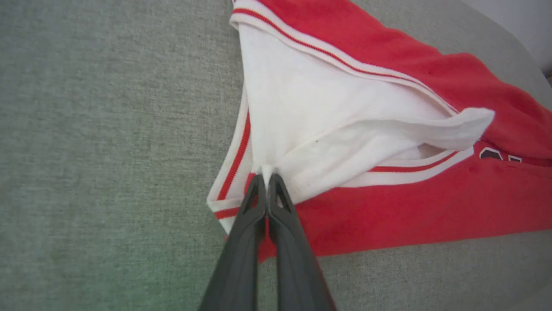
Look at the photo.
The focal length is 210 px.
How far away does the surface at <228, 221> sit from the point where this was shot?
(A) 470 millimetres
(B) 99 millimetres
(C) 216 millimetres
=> B
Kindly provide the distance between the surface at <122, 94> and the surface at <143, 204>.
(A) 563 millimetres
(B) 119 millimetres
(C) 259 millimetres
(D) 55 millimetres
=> D
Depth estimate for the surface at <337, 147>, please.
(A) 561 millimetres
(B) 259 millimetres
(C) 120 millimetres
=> C
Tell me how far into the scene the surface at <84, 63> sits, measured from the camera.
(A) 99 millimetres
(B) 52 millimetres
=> A
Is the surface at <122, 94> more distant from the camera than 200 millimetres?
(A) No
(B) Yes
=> A
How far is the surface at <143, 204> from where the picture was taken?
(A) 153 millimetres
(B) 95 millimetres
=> B
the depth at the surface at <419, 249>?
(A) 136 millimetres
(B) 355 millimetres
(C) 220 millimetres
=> A
